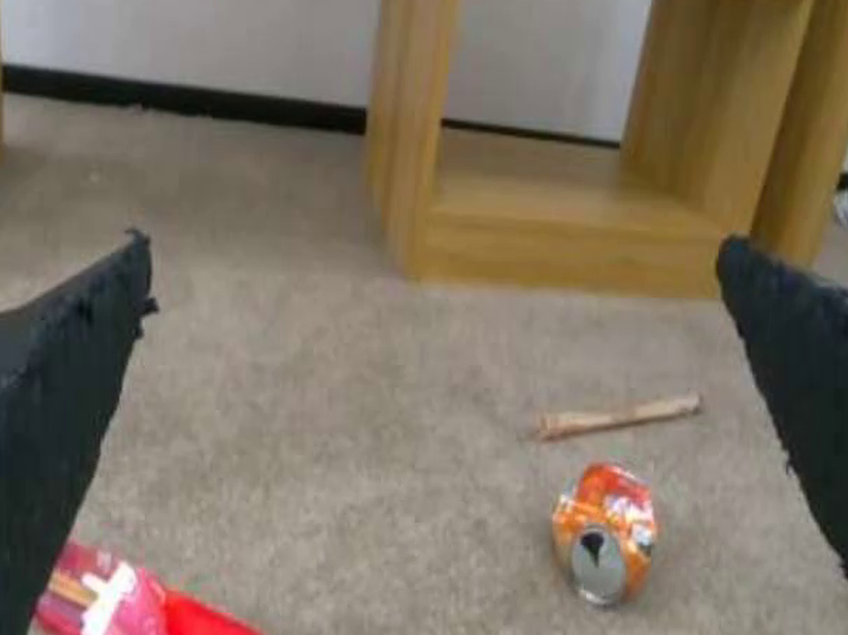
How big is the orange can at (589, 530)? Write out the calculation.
Physical size ≈ 8.8 cm
Edges: (551, 521), (653, 547)
Size in pixels = sqrt((653 - 551)^2 + (547 - 521)^2) = 105 px
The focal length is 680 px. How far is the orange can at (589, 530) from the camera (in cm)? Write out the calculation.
Distance = focal length * physical size / size in pixels = 680 * 8.8 / 105 = 57.0 cm
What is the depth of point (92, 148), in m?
1.222
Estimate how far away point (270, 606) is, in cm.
52.6
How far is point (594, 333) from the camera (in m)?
0.971
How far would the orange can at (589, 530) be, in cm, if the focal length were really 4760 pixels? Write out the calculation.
Distance = focal length * physical size / size in pixels = 4760 * 8.8 / 105 = 398.9 cm
